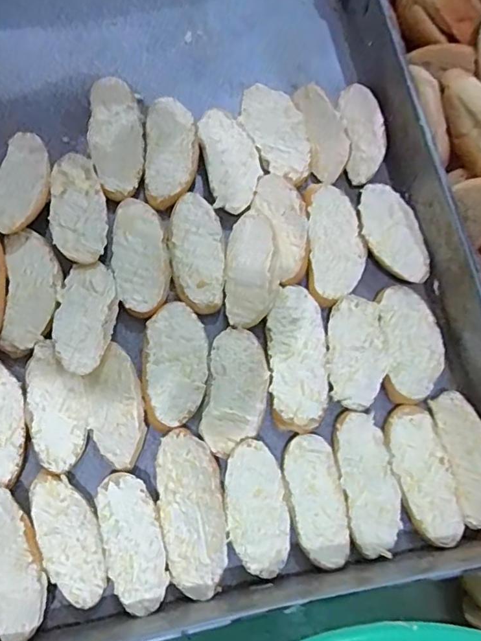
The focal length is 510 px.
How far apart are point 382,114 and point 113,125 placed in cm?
21.3

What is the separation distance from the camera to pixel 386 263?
39.3 centimetres

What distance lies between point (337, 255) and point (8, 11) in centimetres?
36.1

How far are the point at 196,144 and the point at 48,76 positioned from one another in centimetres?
14.6

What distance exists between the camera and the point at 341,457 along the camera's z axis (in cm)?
35.8

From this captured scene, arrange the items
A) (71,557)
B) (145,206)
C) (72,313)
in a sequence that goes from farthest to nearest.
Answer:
(145,206) > (72,313) > (71,557)

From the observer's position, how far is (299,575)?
1.129ft

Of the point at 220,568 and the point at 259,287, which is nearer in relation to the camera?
the point at 220,568

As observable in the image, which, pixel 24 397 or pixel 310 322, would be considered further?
pixel 310 322

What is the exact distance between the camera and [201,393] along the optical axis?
0.365 m

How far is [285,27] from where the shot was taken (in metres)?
0.483

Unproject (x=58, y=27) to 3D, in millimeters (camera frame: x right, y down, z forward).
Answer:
(-161, -255, 449)

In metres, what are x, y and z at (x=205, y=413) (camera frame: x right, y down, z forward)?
(-0.026, 0.067, 0.361)

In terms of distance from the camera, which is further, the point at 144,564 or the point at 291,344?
the point at 291,344

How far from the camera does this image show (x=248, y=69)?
0.460 m

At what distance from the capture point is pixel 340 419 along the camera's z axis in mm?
367

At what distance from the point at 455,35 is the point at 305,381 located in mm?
281

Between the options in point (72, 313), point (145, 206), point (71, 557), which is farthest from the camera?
point (145, 206)

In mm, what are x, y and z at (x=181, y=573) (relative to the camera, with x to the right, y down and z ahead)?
(-39, 166, 326)

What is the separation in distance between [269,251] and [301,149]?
3.81 inches

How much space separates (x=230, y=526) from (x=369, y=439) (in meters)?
0.115

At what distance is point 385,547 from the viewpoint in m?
0.344

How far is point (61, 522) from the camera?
1.065 ft
